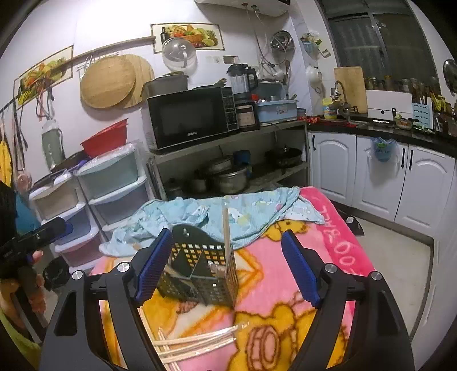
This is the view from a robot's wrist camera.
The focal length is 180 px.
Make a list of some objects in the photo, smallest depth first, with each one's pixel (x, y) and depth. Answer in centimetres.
- pink floral blanket: [278, 319]; 24.2 cm
- dark green plastic basket: [192, 249]; 33.1 cm
- light blue cloth: [250, 215]; 53.6 cm
- plastic drawer unit: [108, 173]; 67.8 cm
- red plastic basin: [114, 136]; 68.0 cm
- metal cooking pot: [174, 82]; 71.9 cm
- round wooden cutting board: [107, 81]; 75.0 cm
- black microwave oven: [171, 122]; 75.6 cm
- plastic drawer unit: [117, 206]; 75.8 cm
- round wooden cutting board: [144, 73]; 87.0 cm
- black blender: [242, 78]; 93.0 cm
- metal cooking pot: [234, 180]; 102.3 cm
- metal cooking pot: [220, 165]; 107.2 cm
- metal cooking pot: [173, 188]; 107.4 cm
- metal cooking pot: [198, 184]; 112.0 cm
- blue plastic box: [274, 112]; 112.6 cm
- metal cooking pot: [285, 157]; 130.2 cm

